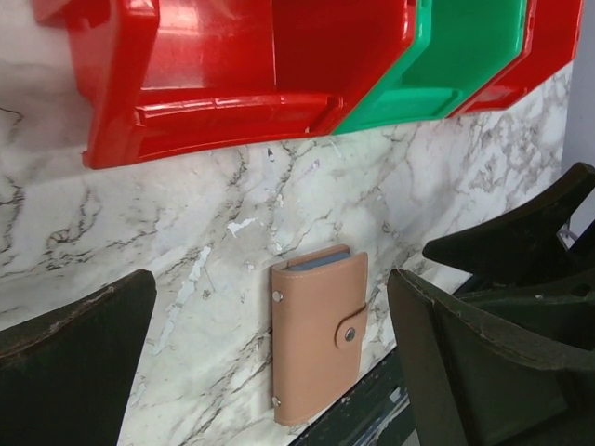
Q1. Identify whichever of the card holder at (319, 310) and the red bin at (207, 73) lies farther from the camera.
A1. card holder

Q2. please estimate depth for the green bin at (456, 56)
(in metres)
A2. 0.254

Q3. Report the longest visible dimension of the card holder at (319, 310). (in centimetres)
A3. 11.0

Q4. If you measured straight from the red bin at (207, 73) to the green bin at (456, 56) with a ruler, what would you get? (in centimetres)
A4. 16.2

